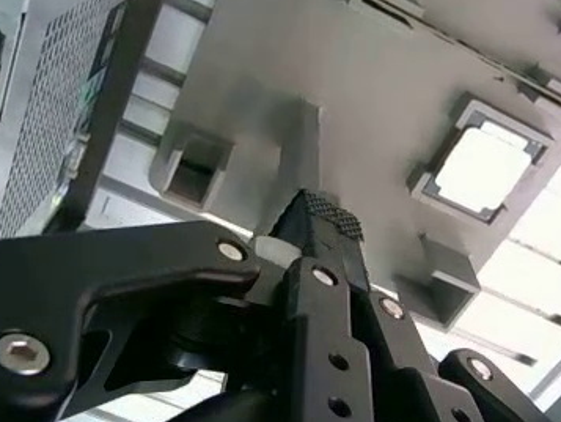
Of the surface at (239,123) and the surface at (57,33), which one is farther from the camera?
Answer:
the surface at (239,123)
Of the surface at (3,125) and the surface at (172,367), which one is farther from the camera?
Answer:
the surface at (3,125)
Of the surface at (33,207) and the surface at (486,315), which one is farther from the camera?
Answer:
the surface at (486,315)
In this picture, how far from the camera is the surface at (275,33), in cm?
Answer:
34.1 centimetres
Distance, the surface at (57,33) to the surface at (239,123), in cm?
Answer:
15.3 centimetres
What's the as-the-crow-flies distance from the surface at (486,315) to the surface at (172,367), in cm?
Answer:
36.0 centimetres
